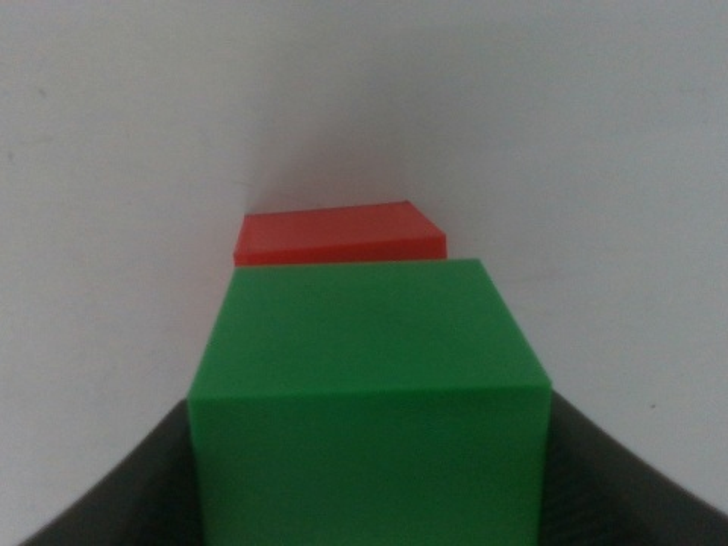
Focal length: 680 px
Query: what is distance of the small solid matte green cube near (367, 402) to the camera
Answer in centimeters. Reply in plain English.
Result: Its depth is about 9.4 cm.
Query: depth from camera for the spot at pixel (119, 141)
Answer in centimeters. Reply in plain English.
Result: Estimated at 18.0 cm.
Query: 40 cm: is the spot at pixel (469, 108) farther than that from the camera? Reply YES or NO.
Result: NO.
